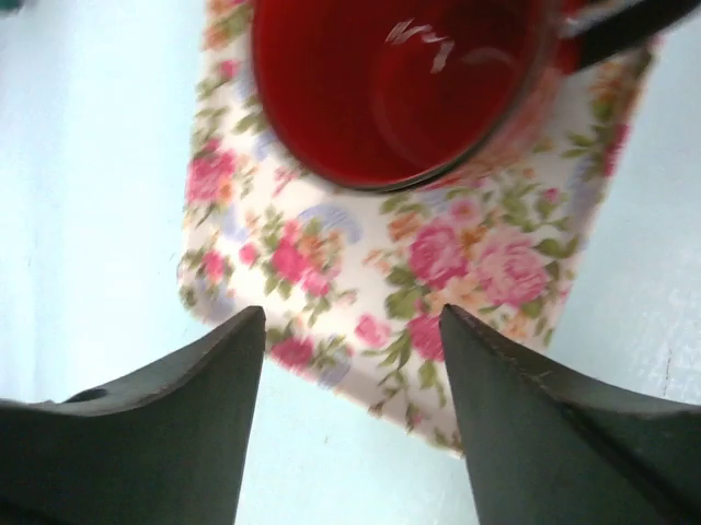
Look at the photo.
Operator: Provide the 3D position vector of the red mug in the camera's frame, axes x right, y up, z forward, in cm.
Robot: (1.7, 7.7, 19.5)
